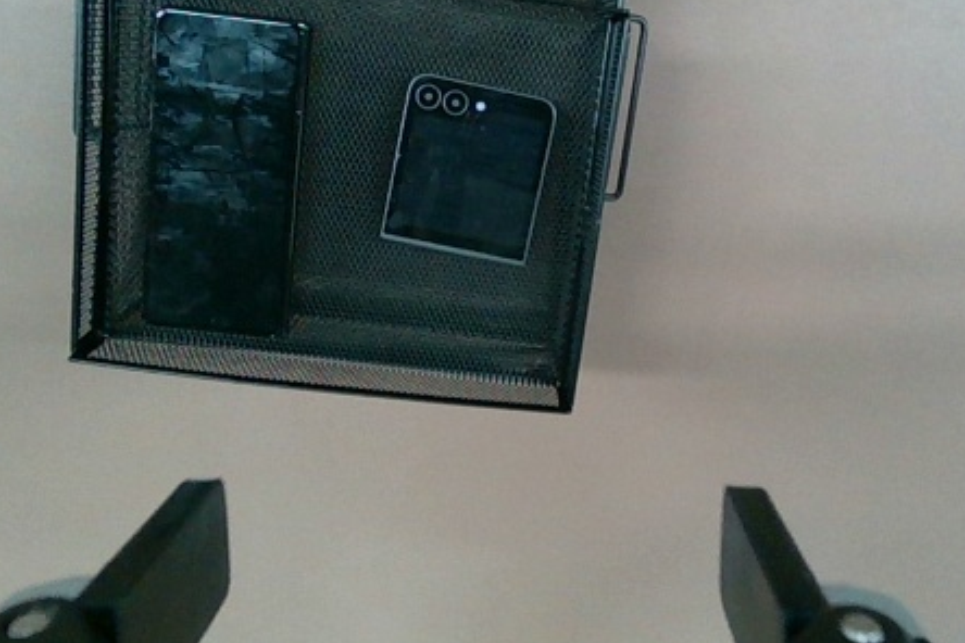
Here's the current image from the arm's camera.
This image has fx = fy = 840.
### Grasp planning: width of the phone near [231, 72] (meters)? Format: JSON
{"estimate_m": 0.070}

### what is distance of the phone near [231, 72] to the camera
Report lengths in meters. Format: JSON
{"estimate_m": 0.401}

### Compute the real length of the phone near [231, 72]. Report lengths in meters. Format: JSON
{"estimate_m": 0.156}

